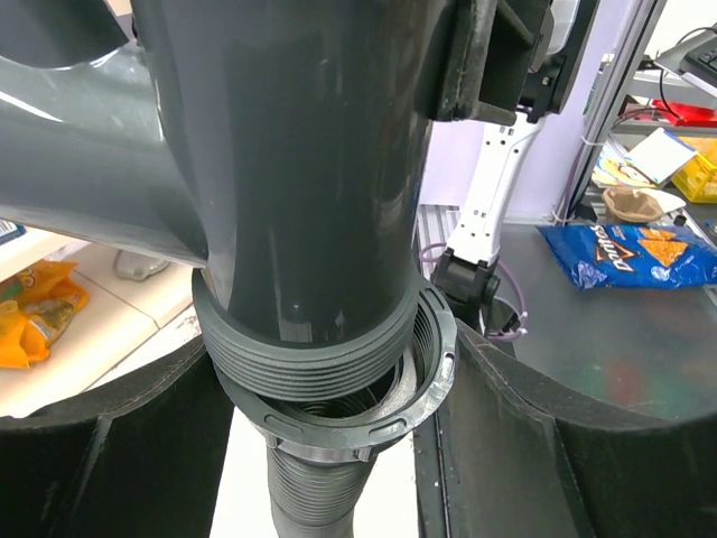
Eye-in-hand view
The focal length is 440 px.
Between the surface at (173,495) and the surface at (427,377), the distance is 66 mm.
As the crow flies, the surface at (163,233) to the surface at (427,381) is 74 mm.
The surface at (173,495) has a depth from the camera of 93 mm.
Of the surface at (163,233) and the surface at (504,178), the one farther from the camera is the surface at (504,178).
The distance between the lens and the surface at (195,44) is 55 mm.
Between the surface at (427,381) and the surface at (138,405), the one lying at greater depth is the surface at (427,381).
